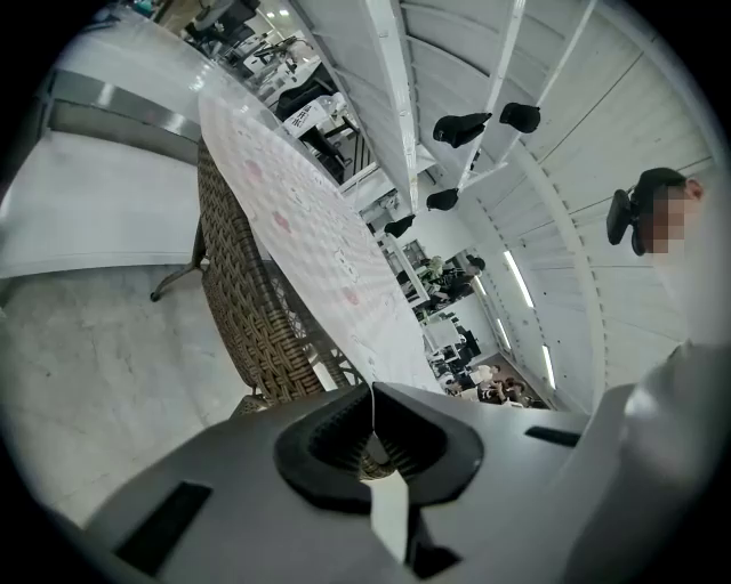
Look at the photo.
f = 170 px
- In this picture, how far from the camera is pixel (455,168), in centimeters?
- Its depth is about 98.5 centimeters.
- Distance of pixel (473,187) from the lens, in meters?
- Looks like 2.899 meters.
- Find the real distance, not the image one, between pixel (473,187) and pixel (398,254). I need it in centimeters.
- ~298.6 centimeters
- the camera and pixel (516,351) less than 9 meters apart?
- yes
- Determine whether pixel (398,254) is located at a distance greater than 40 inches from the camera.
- yes
